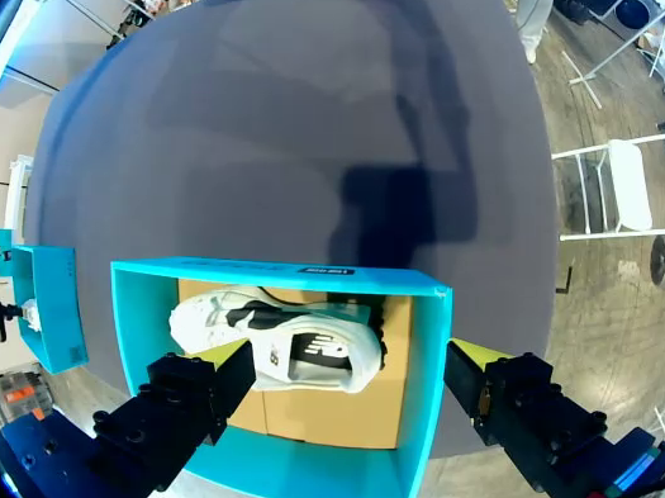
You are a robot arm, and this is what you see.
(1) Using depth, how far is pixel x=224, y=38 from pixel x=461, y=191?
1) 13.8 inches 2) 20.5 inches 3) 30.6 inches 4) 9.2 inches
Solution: 2) 20.5 inches
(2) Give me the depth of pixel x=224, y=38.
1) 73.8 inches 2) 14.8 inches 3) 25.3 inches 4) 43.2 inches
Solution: 2) 14.8 inches
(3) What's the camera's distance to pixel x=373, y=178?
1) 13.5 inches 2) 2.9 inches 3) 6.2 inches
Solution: 1) 13.5 inches
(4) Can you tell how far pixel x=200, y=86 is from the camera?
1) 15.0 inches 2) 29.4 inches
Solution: 1) 15.0 inches
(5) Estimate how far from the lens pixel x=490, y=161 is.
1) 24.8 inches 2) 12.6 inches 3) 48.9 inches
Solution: 2) 12.6 inches
